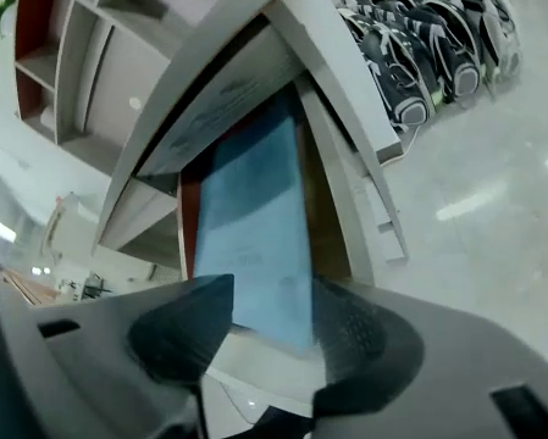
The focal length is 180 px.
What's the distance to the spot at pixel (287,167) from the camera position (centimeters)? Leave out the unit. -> 13.0
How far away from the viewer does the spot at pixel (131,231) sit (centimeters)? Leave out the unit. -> 34.4
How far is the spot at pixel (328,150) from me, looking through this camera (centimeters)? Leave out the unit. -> 10.1
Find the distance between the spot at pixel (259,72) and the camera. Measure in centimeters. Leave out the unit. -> 9.5
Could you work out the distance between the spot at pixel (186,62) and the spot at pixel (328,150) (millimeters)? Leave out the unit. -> 85
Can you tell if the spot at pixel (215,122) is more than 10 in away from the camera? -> nope
